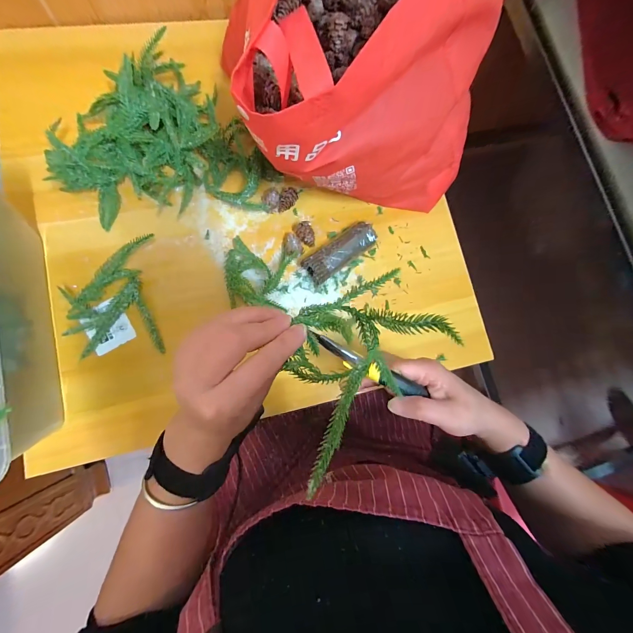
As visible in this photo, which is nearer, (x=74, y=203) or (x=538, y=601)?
(x=538, y=601)

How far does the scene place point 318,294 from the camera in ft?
1.296

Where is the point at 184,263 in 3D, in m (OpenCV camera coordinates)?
(-0.175, -0.070, 0.387)

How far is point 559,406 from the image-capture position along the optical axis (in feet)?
3.332

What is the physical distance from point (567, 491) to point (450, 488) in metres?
0.131

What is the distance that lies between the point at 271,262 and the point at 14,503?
0.629 m

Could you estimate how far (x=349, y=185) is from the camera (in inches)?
14.26

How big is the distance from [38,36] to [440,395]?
28.42 inches

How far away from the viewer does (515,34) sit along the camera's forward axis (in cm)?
52.0

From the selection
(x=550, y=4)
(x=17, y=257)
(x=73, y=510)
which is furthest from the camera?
(x=73, y=510)

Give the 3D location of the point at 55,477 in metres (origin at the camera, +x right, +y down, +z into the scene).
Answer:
(-0.548, 0.338, 0.613)

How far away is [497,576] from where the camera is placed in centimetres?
17.3

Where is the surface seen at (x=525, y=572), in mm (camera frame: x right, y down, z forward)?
(124, 152, 173)

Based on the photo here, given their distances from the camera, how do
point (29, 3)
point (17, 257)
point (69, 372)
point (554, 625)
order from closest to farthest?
point (554, 625)
point (17, 257)
point (69, 372)
point (29, 3)

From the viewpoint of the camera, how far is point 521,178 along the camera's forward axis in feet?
1.873

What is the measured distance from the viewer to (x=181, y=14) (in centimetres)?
45.2

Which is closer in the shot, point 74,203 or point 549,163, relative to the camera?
point 74,203

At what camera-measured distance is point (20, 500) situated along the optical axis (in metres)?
0.527

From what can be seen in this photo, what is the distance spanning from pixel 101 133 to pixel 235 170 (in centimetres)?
16.5

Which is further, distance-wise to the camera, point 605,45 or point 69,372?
point 605,45

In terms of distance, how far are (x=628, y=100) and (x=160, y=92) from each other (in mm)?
711

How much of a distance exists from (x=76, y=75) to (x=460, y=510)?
2.392ft

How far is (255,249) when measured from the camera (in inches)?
15.68
